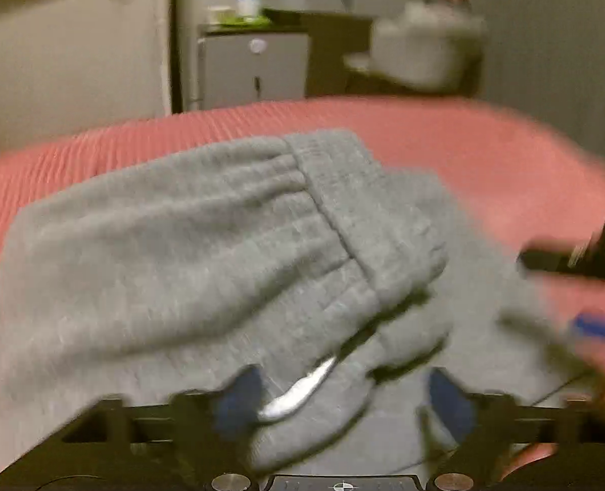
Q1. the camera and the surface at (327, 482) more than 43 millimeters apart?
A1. yes

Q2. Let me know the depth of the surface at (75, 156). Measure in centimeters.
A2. Looks like 44.2 centimeters.

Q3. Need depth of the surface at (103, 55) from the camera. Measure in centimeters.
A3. Depth: 145.9 centimeters.

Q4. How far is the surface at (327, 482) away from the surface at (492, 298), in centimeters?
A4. roughly 23.9 centimeters

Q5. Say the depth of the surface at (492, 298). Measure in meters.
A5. About 0.255 meters from the camera.

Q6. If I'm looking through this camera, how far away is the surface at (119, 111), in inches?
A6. Its depth is about 64.4 inches.

